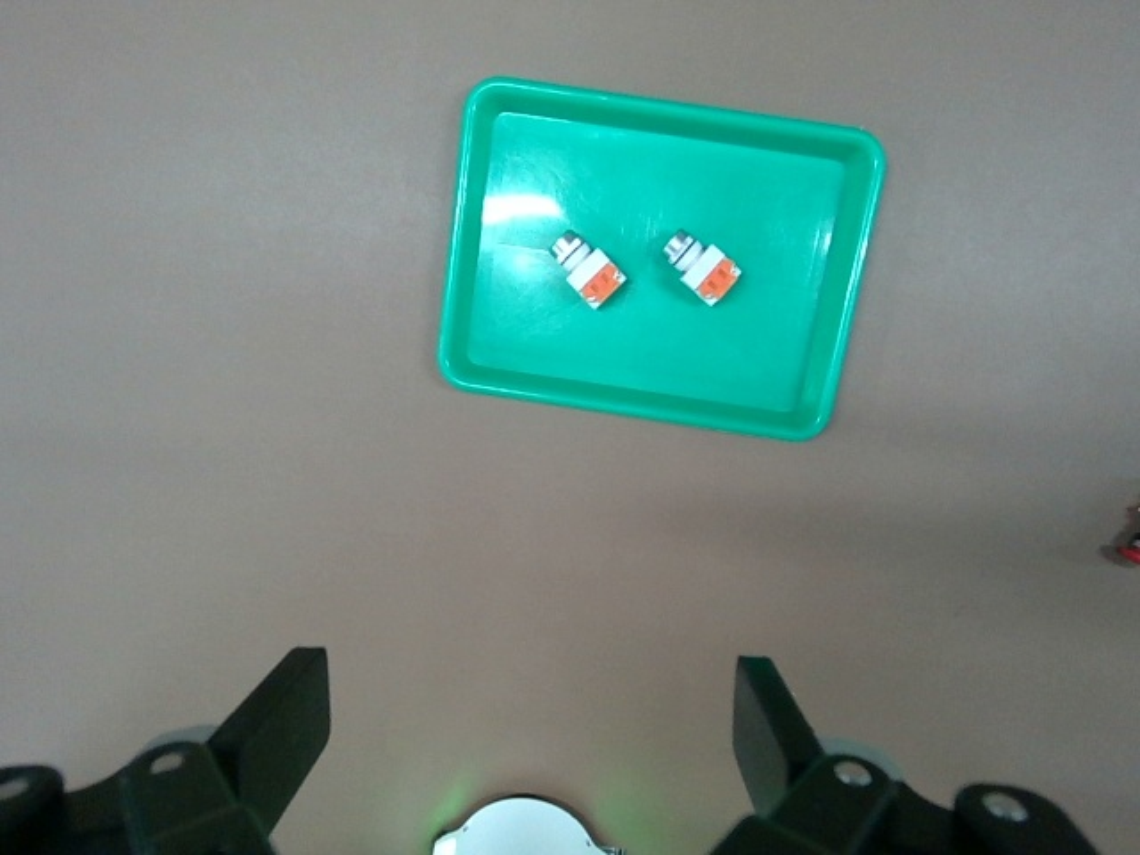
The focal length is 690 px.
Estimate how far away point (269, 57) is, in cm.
56.4
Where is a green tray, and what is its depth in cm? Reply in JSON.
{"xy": [624, 170], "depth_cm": 57.1}
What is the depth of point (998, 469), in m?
0.610
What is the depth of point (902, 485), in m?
0.616
